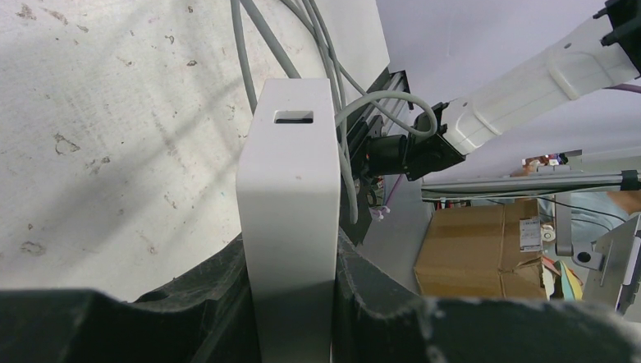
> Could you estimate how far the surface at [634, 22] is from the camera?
Around 12.6in
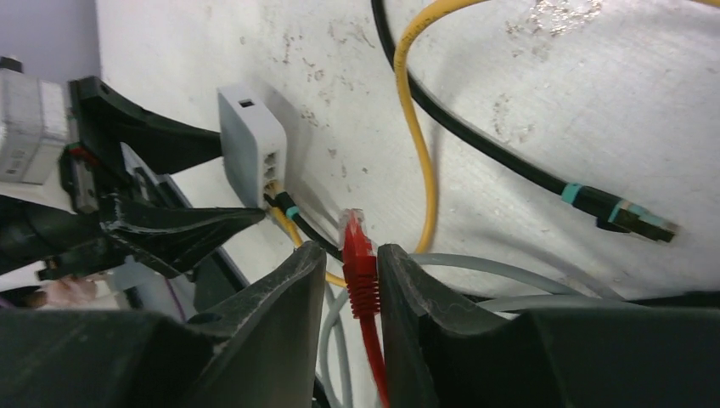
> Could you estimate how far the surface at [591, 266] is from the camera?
Around 6.8in
